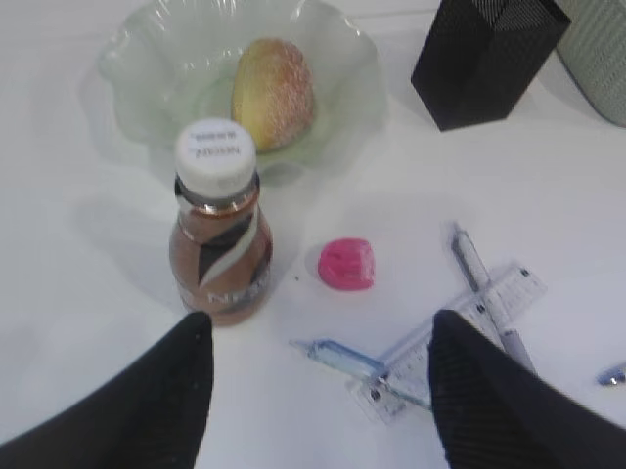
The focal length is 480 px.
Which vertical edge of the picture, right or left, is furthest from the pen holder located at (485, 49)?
Left.
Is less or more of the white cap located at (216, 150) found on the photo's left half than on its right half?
More.
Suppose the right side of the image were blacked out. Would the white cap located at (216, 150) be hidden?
No.
